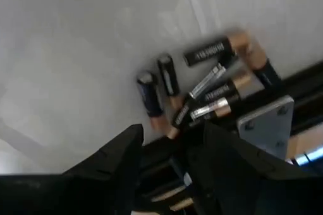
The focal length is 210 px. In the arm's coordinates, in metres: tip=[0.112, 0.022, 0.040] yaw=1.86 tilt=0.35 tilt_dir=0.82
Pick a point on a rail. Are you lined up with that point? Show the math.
Rail: at (312, 83)
Spot straight below the gripper: (158, 91)
Offset right in the image ≈ 0.140 m
Offset up in the image ≈ -0.016 m, after correcting for the viewing angle (in raw pixels, the point is above the landing spot)
Image right, in the arm's axes = (cos(yaw), sin(yaw)) = (cos(1.86), sin(1.86)) = (-0.285, 0.958)
Image up, in the arm's axes = (-sin(yaw), cos(yaw)) = (-0.958, -0.285)
Move = offset right × image right + offset up × image up = 0.140 × (-0.285, 0.958) + (-0.016) × (-0.958, -0.285) = (-0.025, 0.139) m
New position = tip + move = (0.112, 0.022) + (-0.025, 0.139) = (0.087, 0.161) m
Length of the move = √((-0.025)² + 0.139²) = 0.141 m
Lined up (within 0.02 m)? 0.141 ≥ 0.02, so no
